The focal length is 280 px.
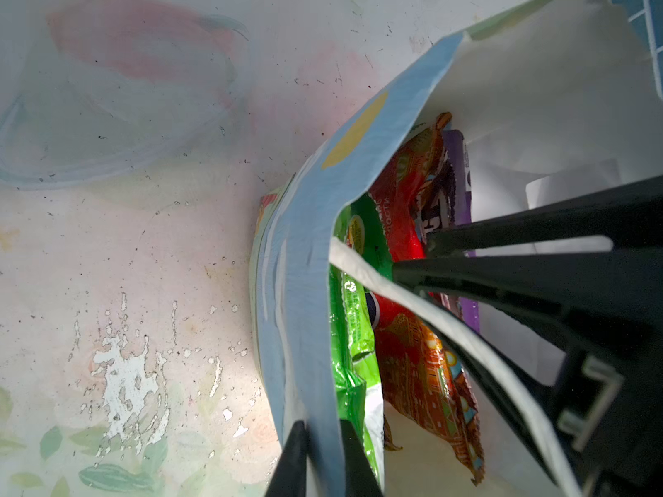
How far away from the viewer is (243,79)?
318mm

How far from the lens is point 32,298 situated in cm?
23.8

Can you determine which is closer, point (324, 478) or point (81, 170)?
point (324, 478)

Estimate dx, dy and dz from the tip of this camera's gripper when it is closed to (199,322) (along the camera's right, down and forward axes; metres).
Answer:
(-0.138, 0.018, 0.197)

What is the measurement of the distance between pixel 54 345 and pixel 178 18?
0.325 m

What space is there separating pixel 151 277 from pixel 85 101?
0.165 m

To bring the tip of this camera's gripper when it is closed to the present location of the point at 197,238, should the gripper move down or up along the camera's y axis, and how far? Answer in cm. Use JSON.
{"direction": "up", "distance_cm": 6.5}

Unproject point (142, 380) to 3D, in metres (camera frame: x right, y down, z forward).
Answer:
(-0.191, 0.125, 0.267)

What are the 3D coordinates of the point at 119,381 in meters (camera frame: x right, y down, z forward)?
(-0.209, 0.123, 0.259)

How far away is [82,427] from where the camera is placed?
24.6cm

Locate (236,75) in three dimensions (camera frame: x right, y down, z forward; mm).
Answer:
(-106, -177, 315)

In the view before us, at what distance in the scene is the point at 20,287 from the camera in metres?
0.236

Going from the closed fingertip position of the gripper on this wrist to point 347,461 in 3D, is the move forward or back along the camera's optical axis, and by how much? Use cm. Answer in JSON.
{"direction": "back", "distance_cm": 2.1}

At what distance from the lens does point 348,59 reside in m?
0.370

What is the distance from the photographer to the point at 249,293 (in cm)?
30.8

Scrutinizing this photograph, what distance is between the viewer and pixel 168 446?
0.272 metres

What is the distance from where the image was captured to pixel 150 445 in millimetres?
266

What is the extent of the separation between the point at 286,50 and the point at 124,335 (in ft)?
1.119

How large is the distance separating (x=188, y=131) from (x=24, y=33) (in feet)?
0.473

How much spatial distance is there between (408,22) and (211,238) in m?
0.385

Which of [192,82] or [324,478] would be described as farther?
[192,82]

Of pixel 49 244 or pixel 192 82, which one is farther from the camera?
pixel 192 82

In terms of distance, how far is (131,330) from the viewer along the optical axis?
0.871 ft

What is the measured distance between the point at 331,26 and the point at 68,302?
407 millimetres

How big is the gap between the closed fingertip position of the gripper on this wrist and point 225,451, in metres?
0.278
